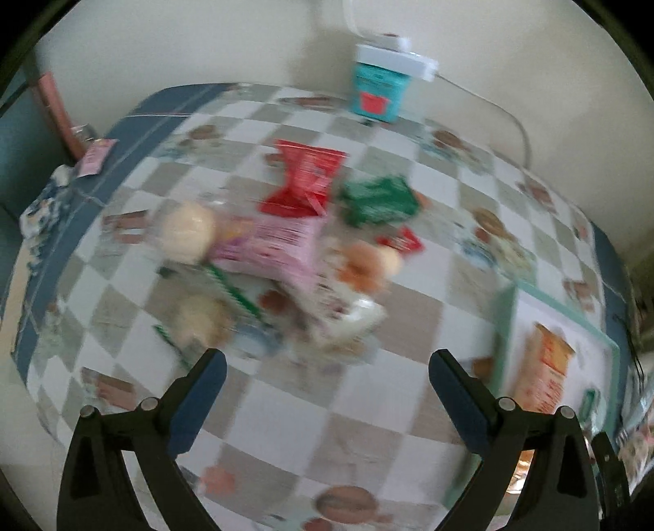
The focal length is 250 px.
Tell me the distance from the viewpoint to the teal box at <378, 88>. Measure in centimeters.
About 27.9 cm

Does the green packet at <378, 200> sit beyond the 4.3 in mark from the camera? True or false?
True

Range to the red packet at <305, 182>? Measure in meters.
About 0.216 m

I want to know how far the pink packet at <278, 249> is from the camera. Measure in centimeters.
About 17.5 cm

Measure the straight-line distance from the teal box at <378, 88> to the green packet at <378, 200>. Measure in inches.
About 8.2 in

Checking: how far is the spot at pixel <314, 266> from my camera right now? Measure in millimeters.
About 182 mm

